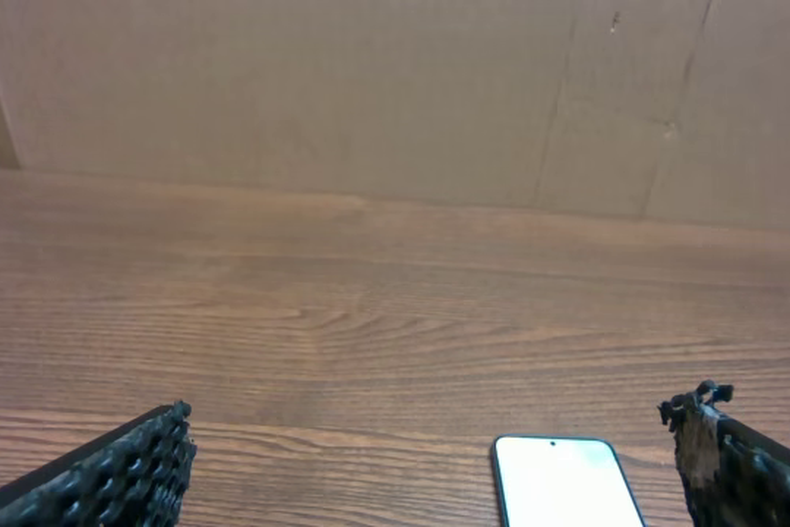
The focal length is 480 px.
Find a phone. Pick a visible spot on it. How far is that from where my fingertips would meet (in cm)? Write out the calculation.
Where the fingertips would meet: pixel (413, 433), depth ~ 9.5 cm
Phone: pixel (561, 483), depth ~ 27.0 cm
Ahead = object depth - fingertip depth = 27.0 - 9.5 = 17.5 cm
Right of the fingertips ~ 8.2 cm
Down from the fingertips ~ 9.1 cm
Straight-line distance = sqrt(ahead**2 + right**2 + down**2) = sqrt(17.5**2 + 8.2**2 + 9.1**2) = 21.4 cm
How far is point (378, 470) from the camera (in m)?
0.28
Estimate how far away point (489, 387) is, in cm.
34.1
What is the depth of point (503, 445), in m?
0.29
